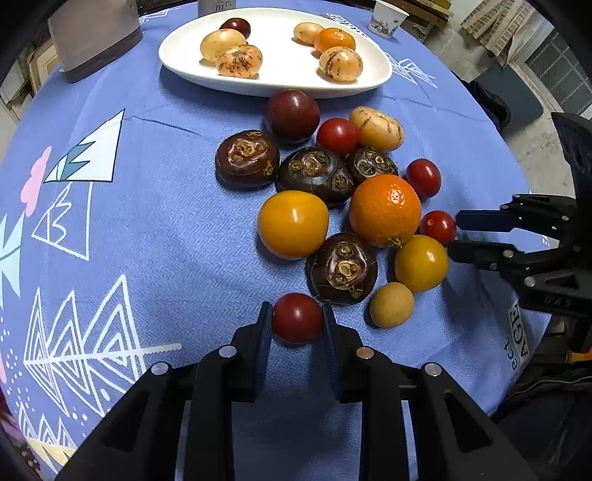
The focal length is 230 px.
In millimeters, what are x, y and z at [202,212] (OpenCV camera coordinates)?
(-60, -25, 134)

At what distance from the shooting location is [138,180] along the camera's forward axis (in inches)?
5.07

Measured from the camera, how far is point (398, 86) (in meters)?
0.218

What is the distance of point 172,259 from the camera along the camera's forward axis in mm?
123

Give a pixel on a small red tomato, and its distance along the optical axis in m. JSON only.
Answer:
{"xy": [296, 317], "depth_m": 0.109}

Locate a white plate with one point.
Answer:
(281,79)

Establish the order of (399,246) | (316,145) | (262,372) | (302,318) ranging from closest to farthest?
1. (262,372)
2. (302,318)
3. (399,246)
4. (316,145)

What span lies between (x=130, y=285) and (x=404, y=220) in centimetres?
16.8

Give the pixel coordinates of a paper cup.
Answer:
(387, 16)

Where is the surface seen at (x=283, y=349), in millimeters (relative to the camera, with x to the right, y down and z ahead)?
(-8, 56, 122)

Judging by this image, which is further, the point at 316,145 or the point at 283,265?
the point at 316,145

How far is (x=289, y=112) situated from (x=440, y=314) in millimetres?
182

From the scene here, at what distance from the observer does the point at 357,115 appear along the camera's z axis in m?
0.145

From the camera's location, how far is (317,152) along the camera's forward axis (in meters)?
0.137

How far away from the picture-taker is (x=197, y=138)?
145 millimetres

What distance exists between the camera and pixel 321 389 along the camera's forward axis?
11.9cm

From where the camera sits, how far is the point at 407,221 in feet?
0.390

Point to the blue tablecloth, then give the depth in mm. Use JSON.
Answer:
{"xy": [147, 229], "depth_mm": 123}

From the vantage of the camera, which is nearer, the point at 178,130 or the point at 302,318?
the point at 302,318

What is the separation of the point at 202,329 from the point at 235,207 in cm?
7.7

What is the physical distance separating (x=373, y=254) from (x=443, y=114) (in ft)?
0.885
